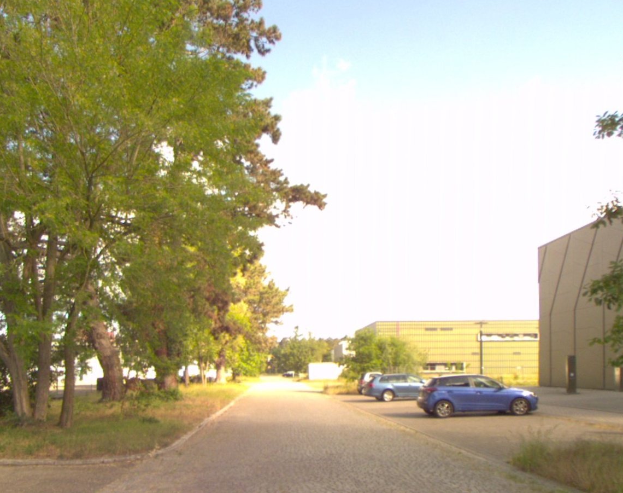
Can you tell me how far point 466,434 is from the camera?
43.9ft

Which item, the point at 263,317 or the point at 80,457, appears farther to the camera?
the point at 263,317

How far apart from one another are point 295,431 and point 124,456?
549 cm

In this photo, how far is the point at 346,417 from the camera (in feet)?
58.3

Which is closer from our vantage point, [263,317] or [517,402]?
[517,402]

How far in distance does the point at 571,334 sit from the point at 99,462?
3195 cm

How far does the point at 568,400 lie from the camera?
76.4ft

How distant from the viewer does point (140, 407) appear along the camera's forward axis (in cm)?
1517

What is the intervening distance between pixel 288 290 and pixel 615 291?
41.7 metres

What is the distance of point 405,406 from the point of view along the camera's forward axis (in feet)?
74.7

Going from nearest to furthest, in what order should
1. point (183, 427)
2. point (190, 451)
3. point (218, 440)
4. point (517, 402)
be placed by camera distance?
point (190, 451) < point (218, 440) < point (183, 427) < point (517, 402)

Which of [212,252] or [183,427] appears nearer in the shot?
[212,252]

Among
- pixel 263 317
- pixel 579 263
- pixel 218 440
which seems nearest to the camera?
pixel 218 440

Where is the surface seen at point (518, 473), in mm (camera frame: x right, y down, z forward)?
(3391, 3682, 7865)

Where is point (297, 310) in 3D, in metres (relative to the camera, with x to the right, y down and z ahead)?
(-1.66, 6.61, 51.19)

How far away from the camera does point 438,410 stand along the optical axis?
16.6 m

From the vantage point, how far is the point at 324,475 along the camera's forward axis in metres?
7.41

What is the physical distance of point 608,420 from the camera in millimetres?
15625

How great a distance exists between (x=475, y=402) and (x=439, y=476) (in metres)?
9.87

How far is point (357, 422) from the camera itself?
1589cm

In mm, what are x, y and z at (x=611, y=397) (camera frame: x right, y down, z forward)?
(14180, 7232, 24078)

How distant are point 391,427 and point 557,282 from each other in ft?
80.3

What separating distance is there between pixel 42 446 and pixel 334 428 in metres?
7.98
